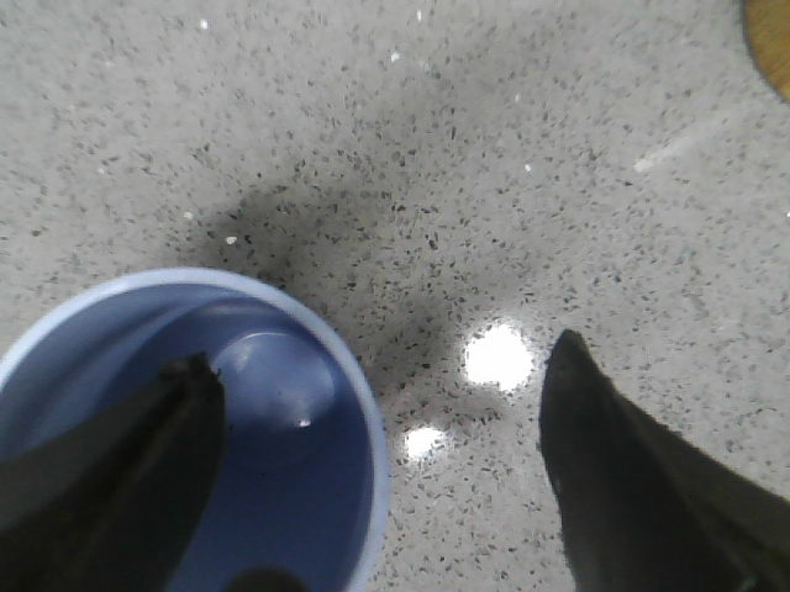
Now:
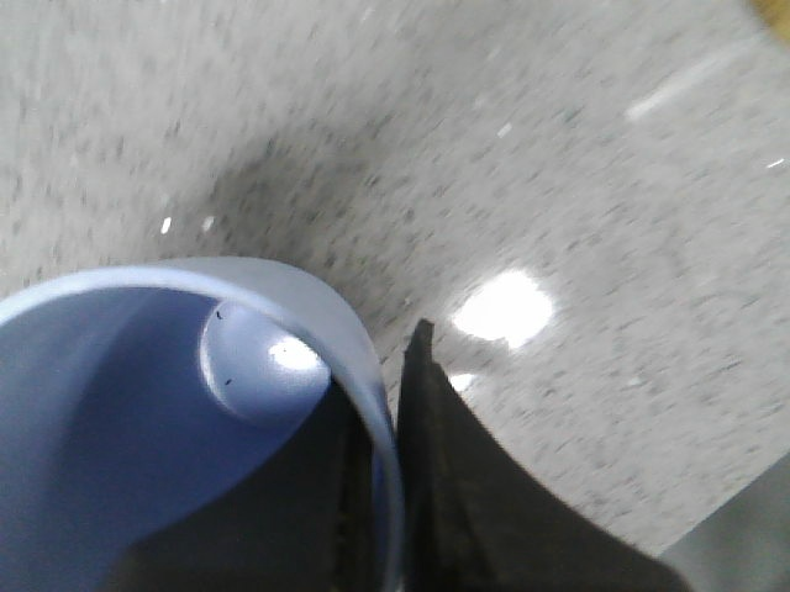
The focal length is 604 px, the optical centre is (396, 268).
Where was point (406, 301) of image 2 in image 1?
[427, 328]
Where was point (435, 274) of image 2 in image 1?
[455, 304]
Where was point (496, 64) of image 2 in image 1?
[521, 107]
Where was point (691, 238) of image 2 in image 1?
[712, 281]
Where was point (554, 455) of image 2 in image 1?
hidden
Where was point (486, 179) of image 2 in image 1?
[510, 213]
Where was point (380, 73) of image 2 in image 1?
[410, 109]
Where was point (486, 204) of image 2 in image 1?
[509, 237]
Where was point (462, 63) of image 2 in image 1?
[488, 104]
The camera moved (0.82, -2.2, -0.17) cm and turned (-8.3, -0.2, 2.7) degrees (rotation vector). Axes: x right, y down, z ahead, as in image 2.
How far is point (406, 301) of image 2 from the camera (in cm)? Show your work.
In image 1: (427, 328)
Lens distortion: small
Corrected for the turn = (427, 328) rotated by (8.3, 0.2, -2.7) degrees = (430, 239)
Shift in y = 239 − 301 = -62 px
Pixels from centre = 239 − 268 = -29 px
Depth = (focal length × move down − pixels from centre × move ahead) / shift = (604 × (-2.2) − (-29) × (-0.17)) / (-62) = (-1328.8 − 4.93) / (-62) = -1333.73 / (-62) = 21.5 cm
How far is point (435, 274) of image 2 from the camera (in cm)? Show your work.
In image 1: (455, 304)
Lens distortion: small
Corrected for the turn = (455, 304) rotated by (8.3, 0.2, -2.7) degrees = (457, 213)
Shift in y = 213 − 274 = -61 px
Pixels from centre = 213 − 268 = -55 px
Depth = (focal length × move down − pixels from centre × move ahead) / shift = (604 × (-2.2) − (-55) × (-0.17)) / (-61) = (-1328.8 − 9.35) / (-61) = -1338.15 / (-61) = 21.9 cm
